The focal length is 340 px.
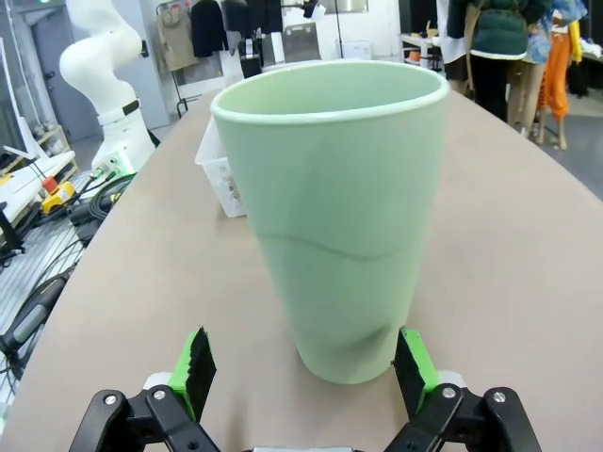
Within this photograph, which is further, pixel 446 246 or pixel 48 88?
pixel 48 88

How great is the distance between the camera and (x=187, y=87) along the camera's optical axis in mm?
3620

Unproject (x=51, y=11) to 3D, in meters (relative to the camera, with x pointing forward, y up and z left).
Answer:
(2.684, 2.816, 3.128)

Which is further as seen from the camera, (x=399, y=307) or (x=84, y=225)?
(x=84, y=225)

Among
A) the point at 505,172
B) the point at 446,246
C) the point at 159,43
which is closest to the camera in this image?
the point at 446,246

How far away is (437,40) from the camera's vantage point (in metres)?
2.243

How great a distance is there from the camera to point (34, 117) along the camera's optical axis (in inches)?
96.69

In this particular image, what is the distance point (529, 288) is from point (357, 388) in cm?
15.3

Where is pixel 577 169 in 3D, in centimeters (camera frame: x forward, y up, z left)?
(187.7, 50.4, -199.2)

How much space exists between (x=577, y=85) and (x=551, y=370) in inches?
195.92

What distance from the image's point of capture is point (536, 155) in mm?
375

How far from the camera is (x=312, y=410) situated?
17.9 centimetres

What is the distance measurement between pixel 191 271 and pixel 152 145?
0.684m

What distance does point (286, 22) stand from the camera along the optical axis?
3251 millimetres

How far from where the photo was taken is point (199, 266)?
292 millimetres

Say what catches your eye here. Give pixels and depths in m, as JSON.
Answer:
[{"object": "green cup", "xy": [337, 213], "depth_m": 0.107}]

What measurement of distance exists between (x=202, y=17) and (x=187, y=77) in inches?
30.66

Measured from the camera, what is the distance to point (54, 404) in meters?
0.185
